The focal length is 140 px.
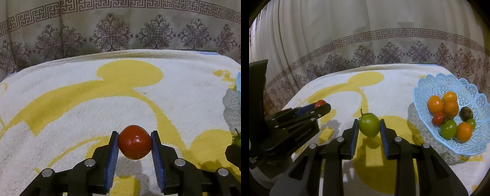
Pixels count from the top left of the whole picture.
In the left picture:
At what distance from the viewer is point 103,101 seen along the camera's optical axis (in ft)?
0.837

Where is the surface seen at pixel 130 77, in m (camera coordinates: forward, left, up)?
(0.311, -0.022, 0.044)

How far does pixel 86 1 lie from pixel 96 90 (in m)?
0.273

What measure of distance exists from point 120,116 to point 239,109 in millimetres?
232

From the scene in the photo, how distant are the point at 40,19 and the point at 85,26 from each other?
161 millimetres

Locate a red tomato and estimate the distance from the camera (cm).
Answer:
[134, 141], 10.5 cm

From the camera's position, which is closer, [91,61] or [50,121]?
[50,121]

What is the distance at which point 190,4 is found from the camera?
36.7cm

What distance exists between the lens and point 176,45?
0.477m

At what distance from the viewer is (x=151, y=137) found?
0.369 feet

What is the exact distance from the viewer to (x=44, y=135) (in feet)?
0.646

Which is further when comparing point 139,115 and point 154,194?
point 139,115

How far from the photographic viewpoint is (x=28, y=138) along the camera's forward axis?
0.190 metres

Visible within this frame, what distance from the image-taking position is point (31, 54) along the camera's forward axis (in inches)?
16.56

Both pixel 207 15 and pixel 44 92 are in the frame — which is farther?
pixel 207 15

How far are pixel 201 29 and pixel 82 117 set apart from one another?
1.628 feet

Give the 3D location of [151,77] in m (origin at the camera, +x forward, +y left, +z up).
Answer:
(0.308, -0.067, 0.044)

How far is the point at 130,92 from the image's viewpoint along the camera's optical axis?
0.270 metres
